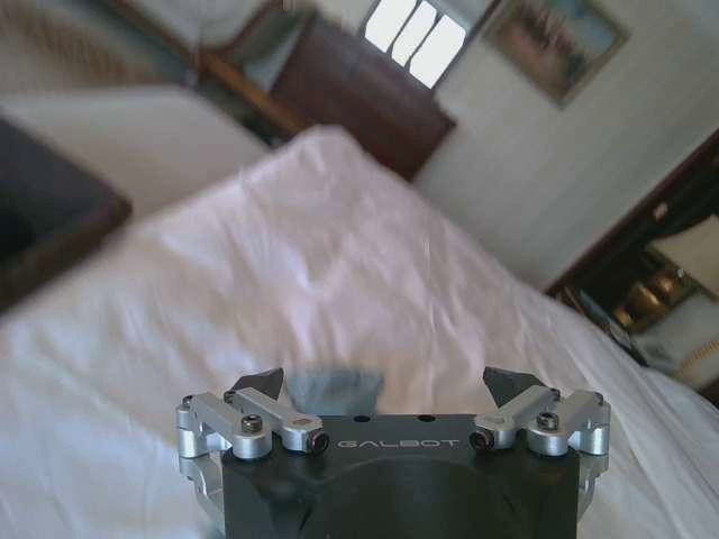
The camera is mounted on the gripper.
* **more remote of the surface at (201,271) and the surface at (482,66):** the surface at (482,66)
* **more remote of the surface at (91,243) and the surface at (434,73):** the surface at (434,73)
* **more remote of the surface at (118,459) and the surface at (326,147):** the surface at (326,147)
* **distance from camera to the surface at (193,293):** 49.3 cm
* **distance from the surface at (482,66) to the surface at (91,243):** 334.6 cm
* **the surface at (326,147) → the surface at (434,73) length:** 228.3 cm
